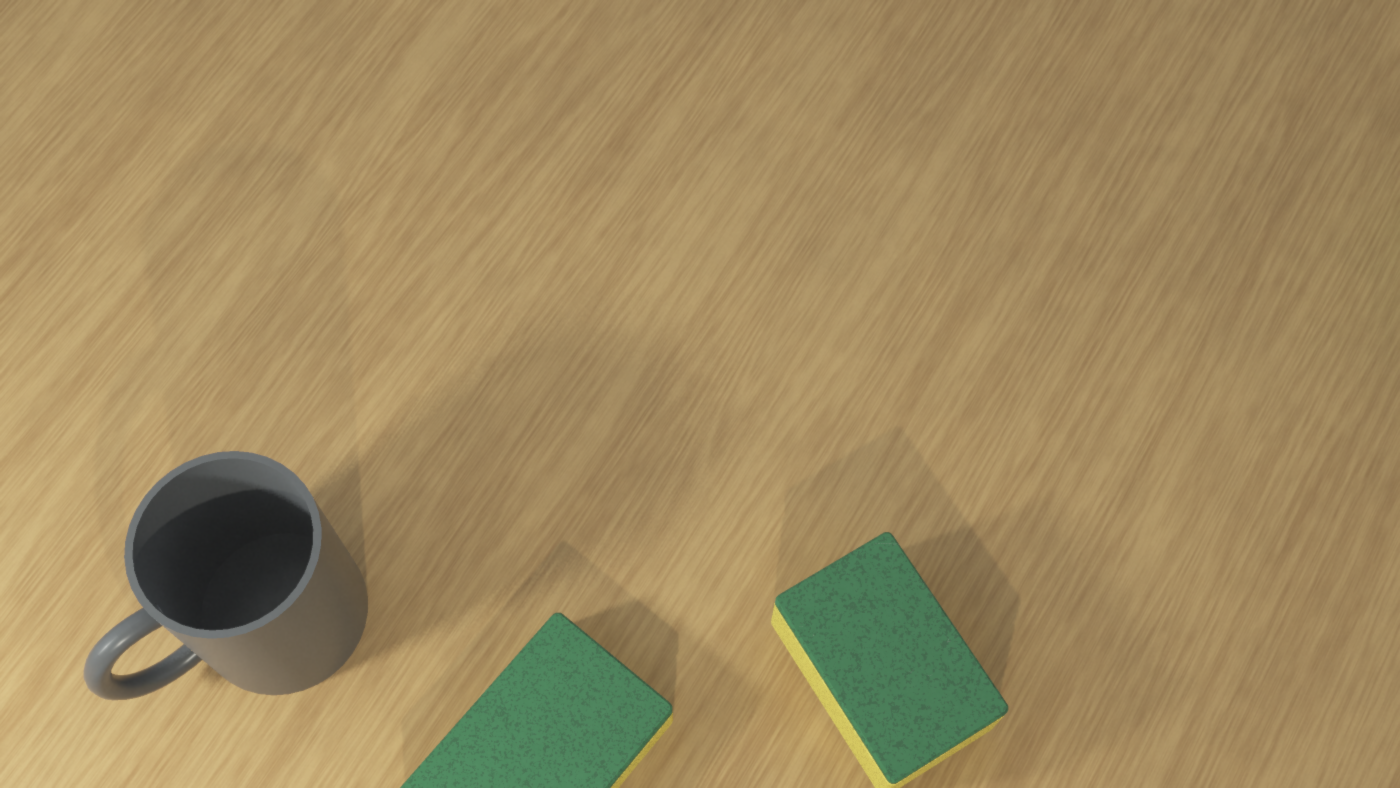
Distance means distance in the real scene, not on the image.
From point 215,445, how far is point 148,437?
3.0cm

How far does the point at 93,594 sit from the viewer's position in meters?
0.693

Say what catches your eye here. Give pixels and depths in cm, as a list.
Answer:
- mug [233, 574]: 69.3 cm

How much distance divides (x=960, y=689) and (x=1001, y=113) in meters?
0.295

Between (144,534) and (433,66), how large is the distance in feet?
0.958

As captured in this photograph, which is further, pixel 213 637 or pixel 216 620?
pixel 216 620

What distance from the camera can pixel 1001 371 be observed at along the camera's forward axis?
0.737m

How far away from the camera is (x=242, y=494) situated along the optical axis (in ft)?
2.137

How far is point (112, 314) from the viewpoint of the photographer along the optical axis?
2.440ft

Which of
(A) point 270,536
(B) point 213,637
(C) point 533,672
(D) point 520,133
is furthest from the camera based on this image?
(D) point 520,133

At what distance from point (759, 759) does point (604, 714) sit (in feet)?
0.227

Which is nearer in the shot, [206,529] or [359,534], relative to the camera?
[206,529]

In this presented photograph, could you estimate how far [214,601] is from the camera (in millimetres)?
689

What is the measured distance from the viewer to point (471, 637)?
0.688 m

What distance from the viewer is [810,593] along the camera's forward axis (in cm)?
65.8

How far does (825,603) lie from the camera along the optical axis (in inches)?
25.86

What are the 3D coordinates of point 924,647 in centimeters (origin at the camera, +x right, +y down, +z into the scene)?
(9.0, 10.1, 65.0)

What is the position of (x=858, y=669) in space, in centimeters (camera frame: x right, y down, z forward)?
(6.3, 10.9, 64.7)
